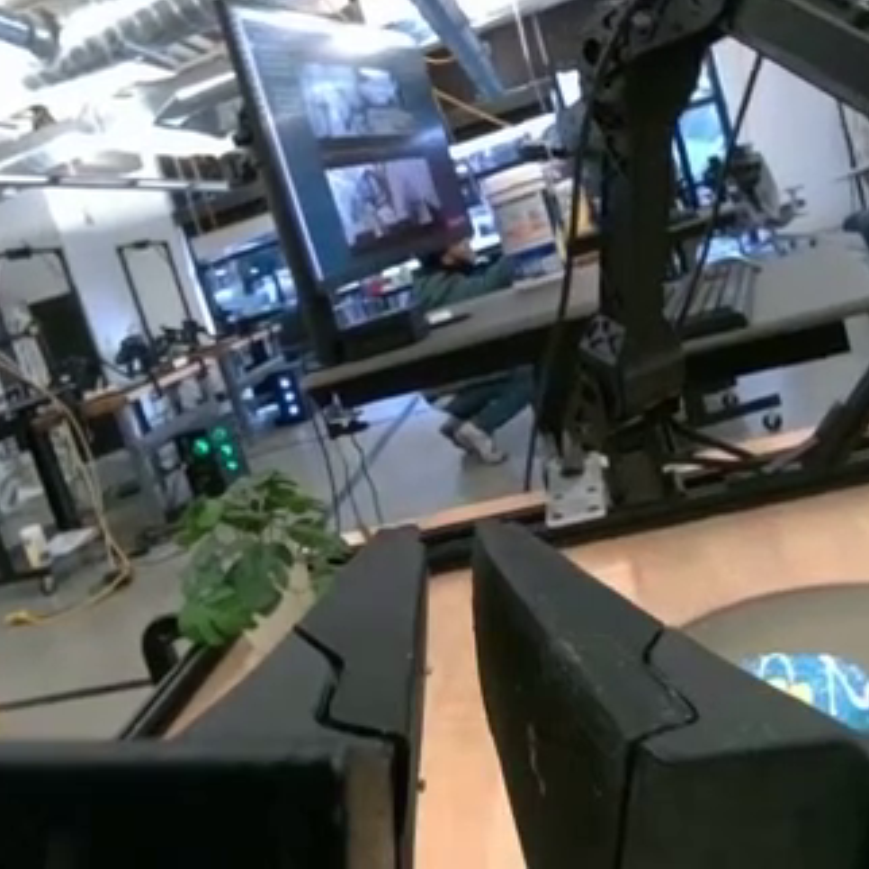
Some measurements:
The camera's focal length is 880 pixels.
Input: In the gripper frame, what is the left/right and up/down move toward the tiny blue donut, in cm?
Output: Right: 20.7 cm, down: 20.8 cm.
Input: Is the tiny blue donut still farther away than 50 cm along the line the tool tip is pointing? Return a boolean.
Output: False
